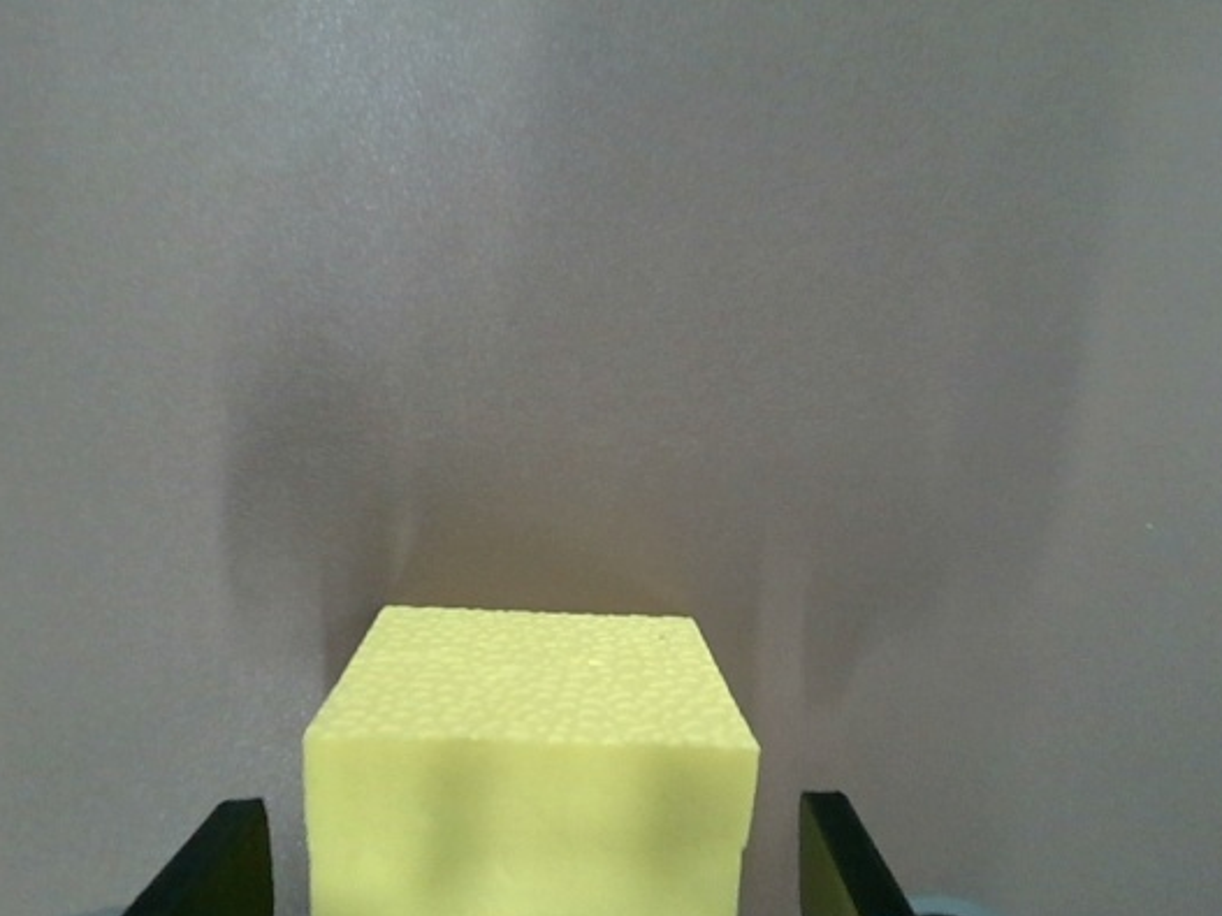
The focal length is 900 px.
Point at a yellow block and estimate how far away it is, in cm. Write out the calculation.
Position in the image: (529, 780)
Endpoints: (307, 822), (747, 822)
Size in the image = 747 - 307 = 440 px
Physical size ≈ 5.5 cm
Depth = focal length * physical size / size in the image = 900 * 5.5 / 440 = 11.2 cm
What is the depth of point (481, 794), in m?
0.112
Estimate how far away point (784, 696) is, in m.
0.181
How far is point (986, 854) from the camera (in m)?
0.189
